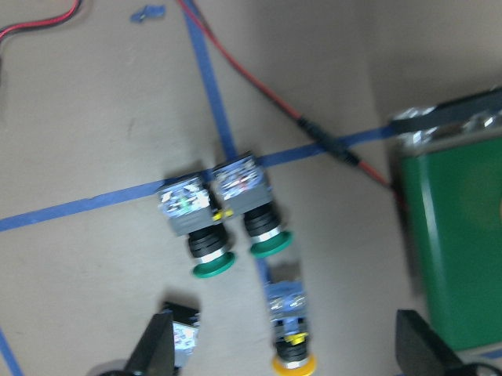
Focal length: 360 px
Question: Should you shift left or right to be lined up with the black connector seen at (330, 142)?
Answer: Right.

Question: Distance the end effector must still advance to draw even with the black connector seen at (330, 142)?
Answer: Roughly 5.4 inches.

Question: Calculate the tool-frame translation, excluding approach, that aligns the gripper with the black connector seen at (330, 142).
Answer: 1.9 inches to the right; 3.1 inches up.

